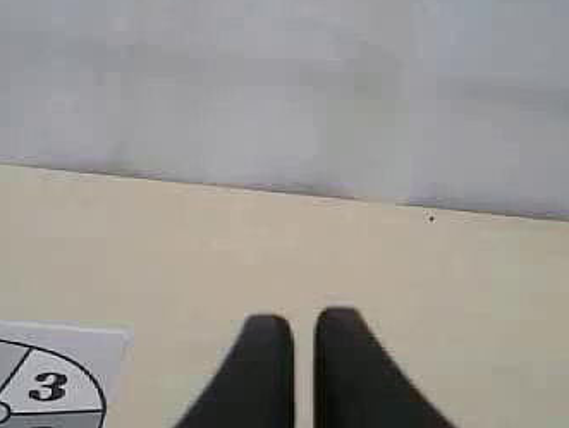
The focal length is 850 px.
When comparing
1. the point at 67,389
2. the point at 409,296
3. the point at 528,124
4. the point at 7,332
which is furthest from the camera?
the point at 528,124

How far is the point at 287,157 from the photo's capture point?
2.385 feet

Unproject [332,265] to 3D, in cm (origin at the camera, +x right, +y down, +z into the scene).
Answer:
(3.6, 3.8, 62.9)

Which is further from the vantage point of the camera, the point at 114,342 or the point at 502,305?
the point at 502,305

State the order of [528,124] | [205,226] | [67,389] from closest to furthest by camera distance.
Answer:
[67,389], [205,226], [528,124]

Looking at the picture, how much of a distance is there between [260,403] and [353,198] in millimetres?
657

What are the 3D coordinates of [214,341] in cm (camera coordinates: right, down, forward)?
(-4.4, 7.8, 52.6)

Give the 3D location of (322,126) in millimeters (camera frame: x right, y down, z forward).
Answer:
(32, -74, 713)

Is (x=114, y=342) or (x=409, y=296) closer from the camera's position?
(x=114, y=342)

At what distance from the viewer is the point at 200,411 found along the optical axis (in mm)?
88

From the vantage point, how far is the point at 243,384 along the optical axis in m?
0.094

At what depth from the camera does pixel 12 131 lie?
0.722 m

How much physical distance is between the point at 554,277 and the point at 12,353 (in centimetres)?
39.5

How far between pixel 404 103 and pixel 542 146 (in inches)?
4.87

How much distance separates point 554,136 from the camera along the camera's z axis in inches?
28.09

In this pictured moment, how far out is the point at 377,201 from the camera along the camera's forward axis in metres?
0.743

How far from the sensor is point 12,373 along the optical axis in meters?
0.478

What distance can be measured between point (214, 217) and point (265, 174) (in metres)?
0.079

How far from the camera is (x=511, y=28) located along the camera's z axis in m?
0.672

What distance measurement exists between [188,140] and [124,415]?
12.39 inches

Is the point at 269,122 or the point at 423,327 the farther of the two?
the point at 269,122

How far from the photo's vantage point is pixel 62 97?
70.6cm

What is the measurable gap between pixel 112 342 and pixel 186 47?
274 millimetres
